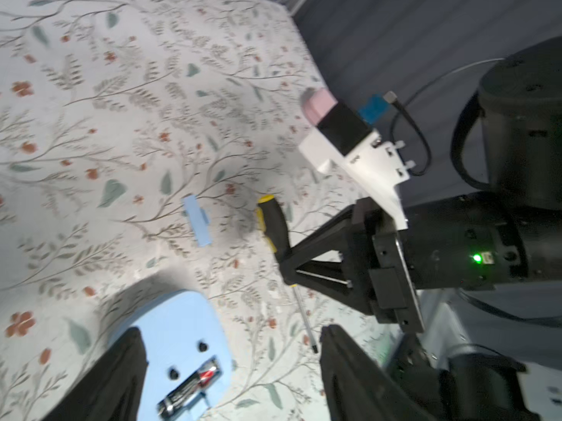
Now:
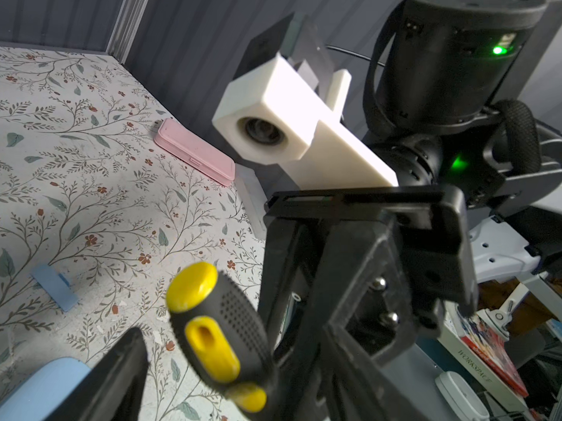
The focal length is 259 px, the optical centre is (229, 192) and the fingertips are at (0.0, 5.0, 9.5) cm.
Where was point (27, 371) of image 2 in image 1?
[164, 284]
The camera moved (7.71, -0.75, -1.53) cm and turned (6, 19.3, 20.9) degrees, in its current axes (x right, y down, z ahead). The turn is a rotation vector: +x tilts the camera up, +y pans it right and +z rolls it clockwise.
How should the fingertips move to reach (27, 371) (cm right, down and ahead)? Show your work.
Same point in image 1: (164, 284)
Lens distortion: small
With the camera's turn undone = (164, 284) rotated by (-6, -19.3, -20.9) degrees = (107, 369)
Disparity in x = 107 - 27 = 80 px
Pixels from centre = 107 - 229 = -122 px
Depth = (focal length × move right - pixels from centre × move ahead) / disparity = (259 × 7.71 - (-122) × (-1.53)) / 80 = (1996.89 - 186.66) / 80 = 1810.23 / 80 = 22.6 cm
Right of the camera ≈ -17.8 cm
Down from the camera ≈ 14.7 cm
From the fingertips = (right, down, depth) - fingertips = (-17.8, 14.7, 22.6) - (0.0, 5.0, 9.5) = (-17.8, 9.7, 13.1) cm
Between the fingers? no
